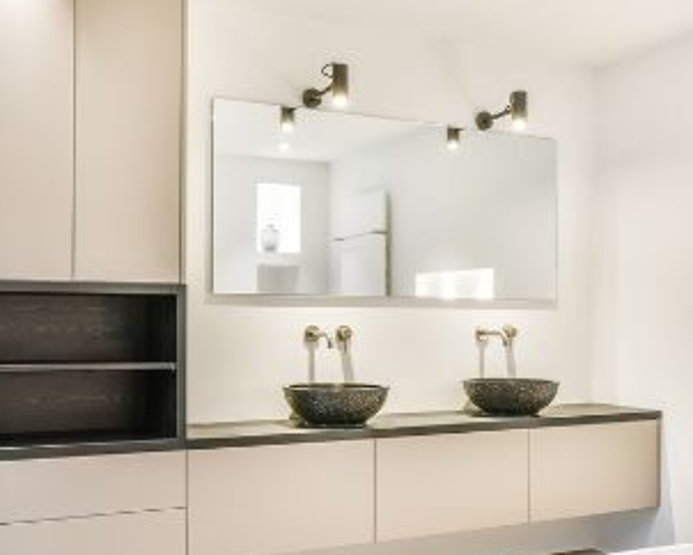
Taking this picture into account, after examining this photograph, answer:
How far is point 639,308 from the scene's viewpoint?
4511mm

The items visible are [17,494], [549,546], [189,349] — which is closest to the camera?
[17,494]

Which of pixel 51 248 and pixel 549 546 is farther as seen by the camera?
pixel 549 546

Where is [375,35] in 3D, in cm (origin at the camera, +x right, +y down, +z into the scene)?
(12, -109, 418)

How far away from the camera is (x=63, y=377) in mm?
3420

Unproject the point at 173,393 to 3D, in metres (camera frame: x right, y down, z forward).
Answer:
(-0.64, 0.43, 3.29)

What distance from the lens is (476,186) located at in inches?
173

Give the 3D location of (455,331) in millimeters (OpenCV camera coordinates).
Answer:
(513, 262, 4343)

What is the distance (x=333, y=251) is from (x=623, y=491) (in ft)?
5.80

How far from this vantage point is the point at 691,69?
4264 millimetres

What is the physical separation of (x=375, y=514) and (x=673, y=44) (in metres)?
2.59

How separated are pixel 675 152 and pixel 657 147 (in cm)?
12

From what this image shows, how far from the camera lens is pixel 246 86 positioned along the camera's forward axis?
390 centimetres

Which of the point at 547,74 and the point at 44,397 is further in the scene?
the point at 547,74

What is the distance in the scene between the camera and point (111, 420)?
348 centimetres

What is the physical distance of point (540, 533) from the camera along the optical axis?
179 inches

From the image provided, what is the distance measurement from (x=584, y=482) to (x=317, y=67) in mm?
2216

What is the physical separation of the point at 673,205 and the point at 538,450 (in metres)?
1.33

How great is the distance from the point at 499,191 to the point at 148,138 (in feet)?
6.27

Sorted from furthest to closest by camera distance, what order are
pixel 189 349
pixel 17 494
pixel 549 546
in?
pixel 549 546
pixel 189 349
pixel 17 494

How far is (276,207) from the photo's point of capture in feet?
12.7

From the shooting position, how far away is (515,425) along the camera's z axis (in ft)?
12.9

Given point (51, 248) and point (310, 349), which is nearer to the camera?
point (51, 248)
